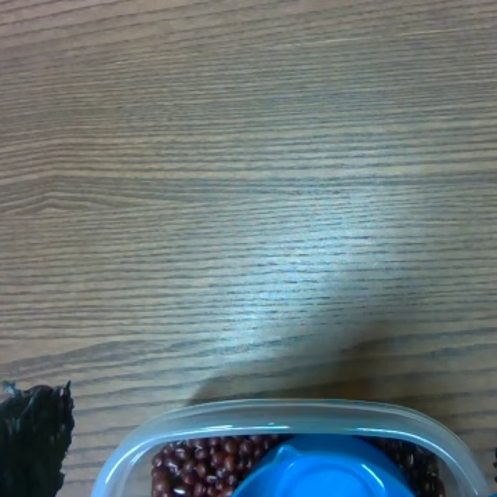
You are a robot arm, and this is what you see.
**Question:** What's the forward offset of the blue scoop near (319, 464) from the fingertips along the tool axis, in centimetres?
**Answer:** approx. 4.5 cm

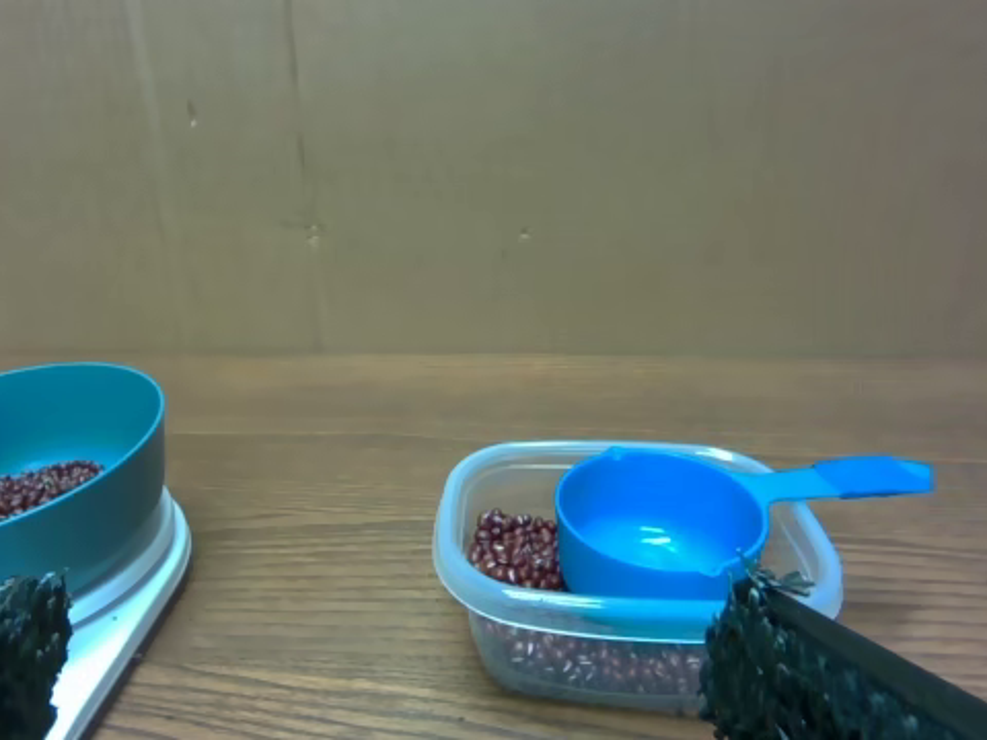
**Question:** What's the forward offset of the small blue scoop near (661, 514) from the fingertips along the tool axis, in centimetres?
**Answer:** approx. 19.8 cm

